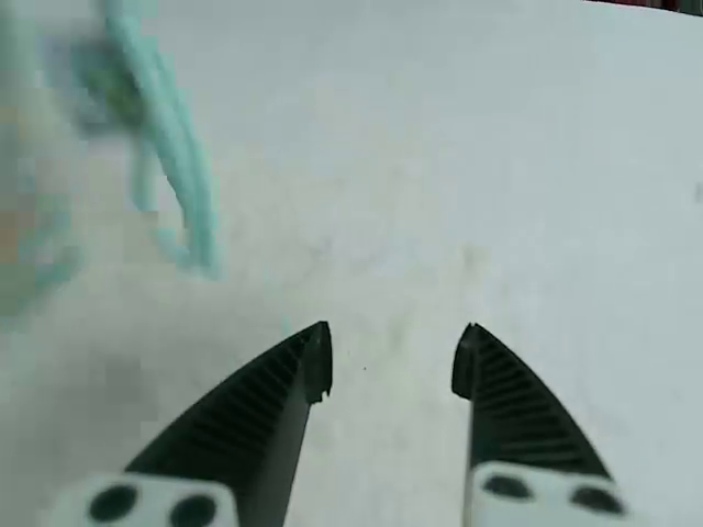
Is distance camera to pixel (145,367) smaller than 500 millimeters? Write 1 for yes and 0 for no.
1
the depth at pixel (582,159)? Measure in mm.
Its depth is about 322 millimeters.
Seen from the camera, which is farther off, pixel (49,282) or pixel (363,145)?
That's pixel (363,145).
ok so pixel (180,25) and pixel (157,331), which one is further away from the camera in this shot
My answer is pixel (180,25).
